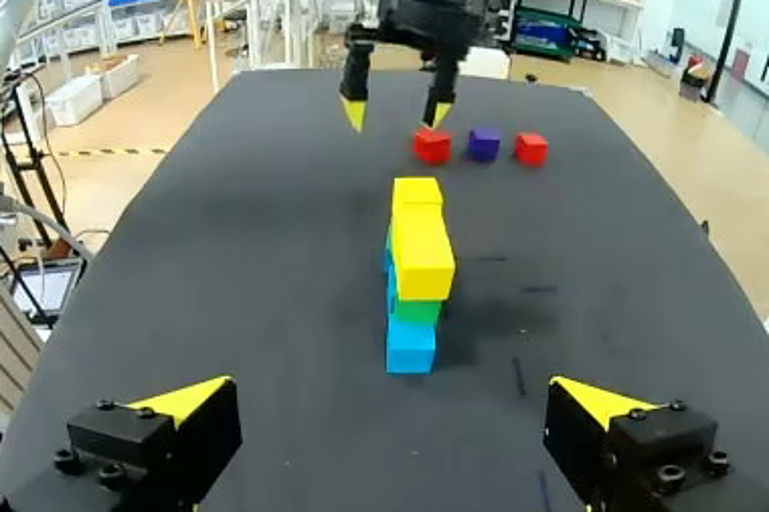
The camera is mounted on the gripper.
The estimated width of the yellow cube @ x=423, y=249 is 1.4 inches.
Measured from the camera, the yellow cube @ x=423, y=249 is 9.9 inches away.
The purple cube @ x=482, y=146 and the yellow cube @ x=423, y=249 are 11.6 inches apart.
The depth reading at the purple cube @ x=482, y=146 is 20.1 inches.
